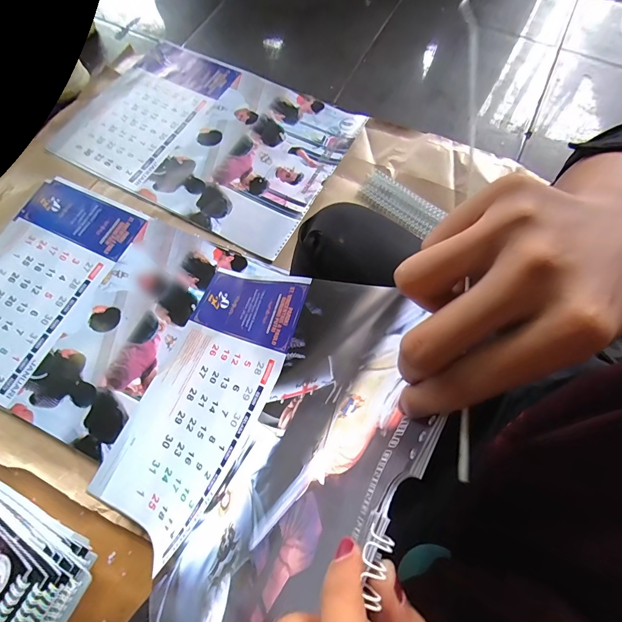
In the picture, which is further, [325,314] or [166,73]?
[166,73]

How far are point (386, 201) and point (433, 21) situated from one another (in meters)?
0.669

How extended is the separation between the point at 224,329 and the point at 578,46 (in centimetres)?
103.4

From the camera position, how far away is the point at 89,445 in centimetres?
49.9

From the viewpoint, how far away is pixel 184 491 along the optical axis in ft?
1.438

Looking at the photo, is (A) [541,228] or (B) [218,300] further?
(B) [218,300]

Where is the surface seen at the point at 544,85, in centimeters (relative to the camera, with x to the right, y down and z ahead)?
(53.2, -51.2, 78.7)

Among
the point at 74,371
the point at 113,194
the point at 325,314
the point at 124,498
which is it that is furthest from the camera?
the point at 113,194

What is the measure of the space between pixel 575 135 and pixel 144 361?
984 millimetres

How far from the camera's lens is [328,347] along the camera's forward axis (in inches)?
15.61

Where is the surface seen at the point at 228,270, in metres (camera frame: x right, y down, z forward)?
(-0.140, -0.070, 0.586)

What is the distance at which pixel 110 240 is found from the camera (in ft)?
2.028

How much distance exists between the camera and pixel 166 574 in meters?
0.341

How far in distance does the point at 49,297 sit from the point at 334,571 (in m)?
0.655

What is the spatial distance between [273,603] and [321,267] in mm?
330

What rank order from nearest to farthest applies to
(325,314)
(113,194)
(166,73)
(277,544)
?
(277,544) < (325,314) < (113,194) < (166,73)

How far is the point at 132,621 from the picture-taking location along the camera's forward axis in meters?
0.319

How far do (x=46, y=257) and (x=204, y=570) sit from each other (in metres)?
0.583

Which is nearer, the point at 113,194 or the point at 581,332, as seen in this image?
the point at 581,332

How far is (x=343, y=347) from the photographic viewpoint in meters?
0.376

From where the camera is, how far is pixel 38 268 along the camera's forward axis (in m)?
0.600

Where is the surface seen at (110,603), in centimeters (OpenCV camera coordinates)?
(-25.4, 37.1, 43.2)

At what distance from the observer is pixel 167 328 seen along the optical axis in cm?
55.9
